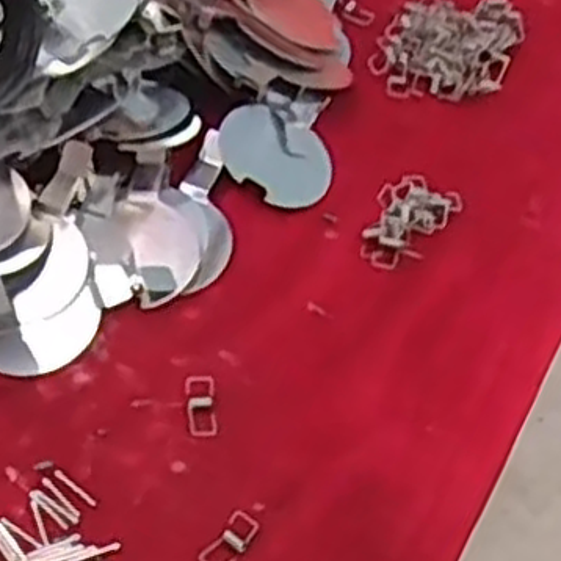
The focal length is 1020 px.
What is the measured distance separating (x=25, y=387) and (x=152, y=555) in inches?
3.41

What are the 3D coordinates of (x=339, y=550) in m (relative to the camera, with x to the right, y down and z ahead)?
(0.021, 0.097, 0.361)

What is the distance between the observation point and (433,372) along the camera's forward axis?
0.420m

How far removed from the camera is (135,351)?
41.3cm

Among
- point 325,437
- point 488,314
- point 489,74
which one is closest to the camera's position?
point 325,437

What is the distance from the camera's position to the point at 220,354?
415 mm

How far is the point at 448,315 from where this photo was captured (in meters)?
0.441

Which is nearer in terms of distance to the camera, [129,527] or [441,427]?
[129,527]

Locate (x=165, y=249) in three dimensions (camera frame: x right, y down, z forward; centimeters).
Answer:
(-4.9, -1.3, 44.0)

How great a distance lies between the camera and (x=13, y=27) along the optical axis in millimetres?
440

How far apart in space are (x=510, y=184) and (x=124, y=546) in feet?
0.826

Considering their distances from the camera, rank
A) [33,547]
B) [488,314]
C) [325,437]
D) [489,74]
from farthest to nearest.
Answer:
[489,74]
[488,314]
[325,437]
[33,547]

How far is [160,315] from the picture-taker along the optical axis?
1.387 feet

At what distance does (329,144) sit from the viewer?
0.500 meters

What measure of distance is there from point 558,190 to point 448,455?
0.156 m

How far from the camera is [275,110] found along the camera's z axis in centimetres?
49.6

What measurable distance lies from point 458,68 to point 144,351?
231mm

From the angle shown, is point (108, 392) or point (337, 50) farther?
point (337, 50)

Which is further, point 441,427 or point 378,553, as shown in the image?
point 441,427

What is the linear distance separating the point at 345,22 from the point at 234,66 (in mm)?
96

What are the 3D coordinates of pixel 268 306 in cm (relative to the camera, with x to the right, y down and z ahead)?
(-0.5, 1.1, 43.9)

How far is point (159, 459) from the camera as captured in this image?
0.380 meters
